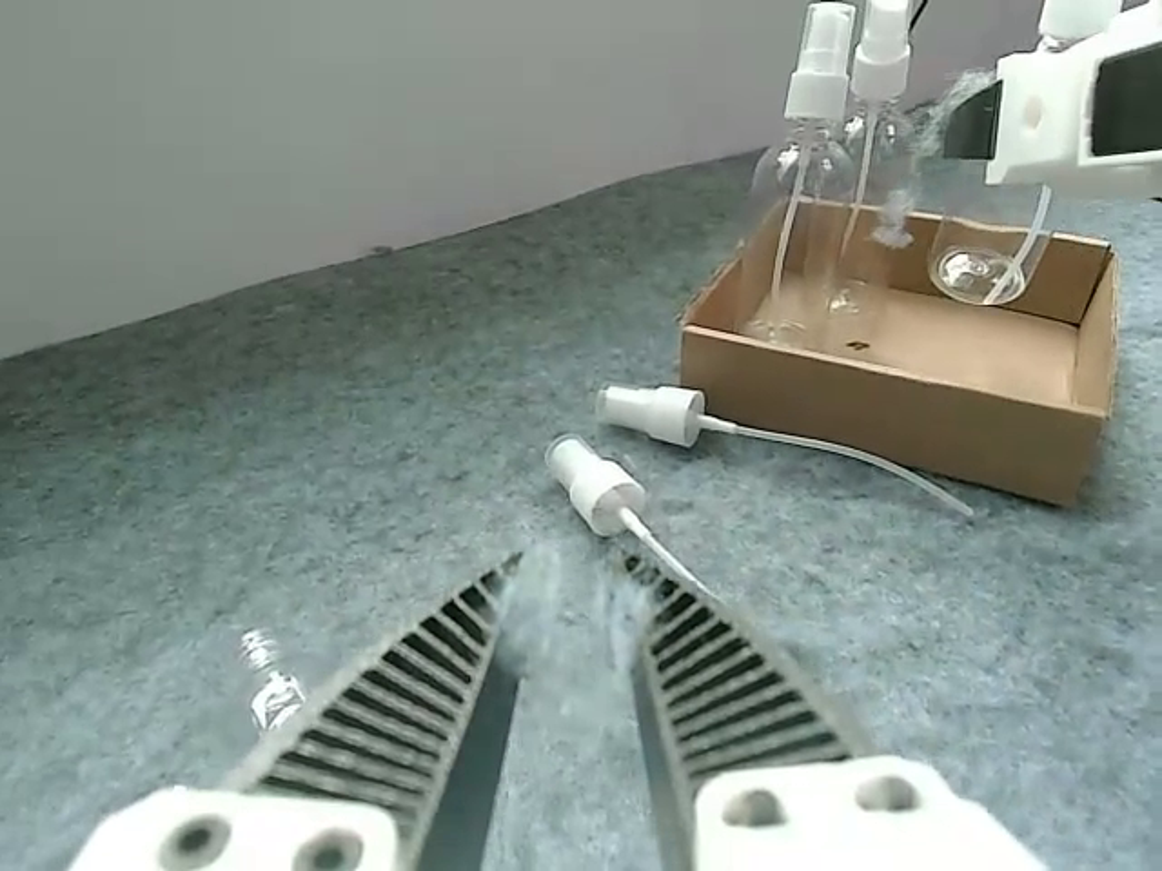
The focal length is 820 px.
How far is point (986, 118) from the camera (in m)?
0.268
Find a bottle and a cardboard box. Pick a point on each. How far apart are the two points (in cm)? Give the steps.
Bottle: at (805, 180), depth ≈ 33.4 cm
Cardboard box: at (994, 398), depth ≈ 28.5 cm
Gap in the image plane ≈ 10.4 cm
Depth gap = 33.4 − 28.5 = 4.9 cm
Straight-line distance = √(gap in the image plane² + depth gap²) = √(10.4² + 4.9²) = 11.5 cm
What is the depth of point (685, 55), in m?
0.539
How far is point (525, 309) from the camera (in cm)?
42.9
